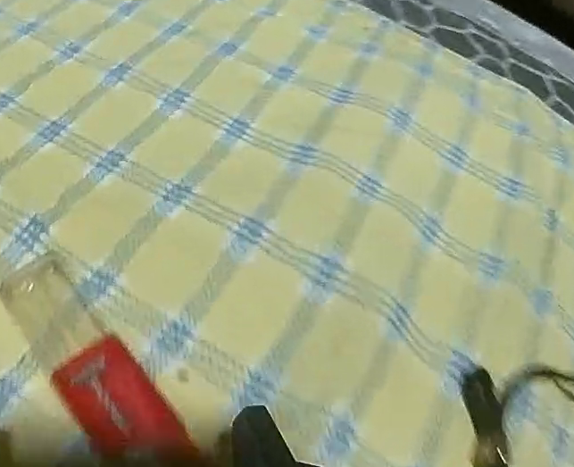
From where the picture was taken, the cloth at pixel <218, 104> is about 9 inches away.
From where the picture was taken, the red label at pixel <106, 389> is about 5 inches away.
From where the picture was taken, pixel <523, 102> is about 11 inches away.
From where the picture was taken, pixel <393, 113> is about 10 inches away.
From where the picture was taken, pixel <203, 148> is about 8 inches away.
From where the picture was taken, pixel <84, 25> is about 9 inches away.
